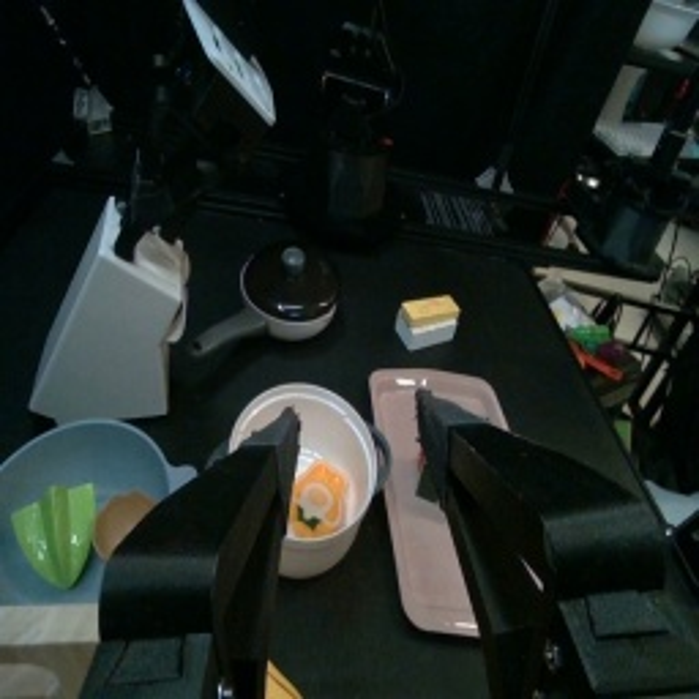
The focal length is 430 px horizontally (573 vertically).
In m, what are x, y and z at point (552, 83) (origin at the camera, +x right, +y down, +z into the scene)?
(0.415, -0.416, 0.873)

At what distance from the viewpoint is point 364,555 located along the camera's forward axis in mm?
356

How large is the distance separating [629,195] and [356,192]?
53.4 centimetres

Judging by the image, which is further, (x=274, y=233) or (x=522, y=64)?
(x=522, y=64)

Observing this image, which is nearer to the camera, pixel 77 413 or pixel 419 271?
pixel 77 413

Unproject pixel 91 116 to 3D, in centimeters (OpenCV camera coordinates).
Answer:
(-46.1, -31.6, 75.2)

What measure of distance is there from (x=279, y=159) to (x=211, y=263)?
0.984ft

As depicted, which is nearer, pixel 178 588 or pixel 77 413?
pixel 178 588

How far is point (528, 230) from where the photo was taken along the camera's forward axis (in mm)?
883

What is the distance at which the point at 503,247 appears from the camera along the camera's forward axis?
73.6 centimetres

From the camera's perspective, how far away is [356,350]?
514mm

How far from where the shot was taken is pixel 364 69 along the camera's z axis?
2.173 ft

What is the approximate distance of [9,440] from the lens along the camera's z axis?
0.357m

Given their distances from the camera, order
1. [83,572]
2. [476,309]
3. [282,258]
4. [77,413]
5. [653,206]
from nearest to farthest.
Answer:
[83,572] < [77,413] < [282,258] < [476,309] < [653,206]

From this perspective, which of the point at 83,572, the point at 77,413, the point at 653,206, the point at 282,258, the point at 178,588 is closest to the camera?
the point at 178,588

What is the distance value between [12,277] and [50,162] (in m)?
0.230

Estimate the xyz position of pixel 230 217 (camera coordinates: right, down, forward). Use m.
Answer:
(-0.179, -0.151, 0.636)

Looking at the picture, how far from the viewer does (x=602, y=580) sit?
0.233 feet

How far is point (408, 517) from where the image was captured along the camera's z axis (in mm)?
382

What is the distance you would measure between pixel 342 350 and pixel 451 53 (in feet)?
1.904

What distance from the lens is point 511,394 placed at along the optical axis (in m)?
0.523

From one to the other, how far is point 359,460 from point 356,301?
24.1 centimetres

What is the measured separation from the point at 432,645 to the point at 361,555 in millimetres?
74
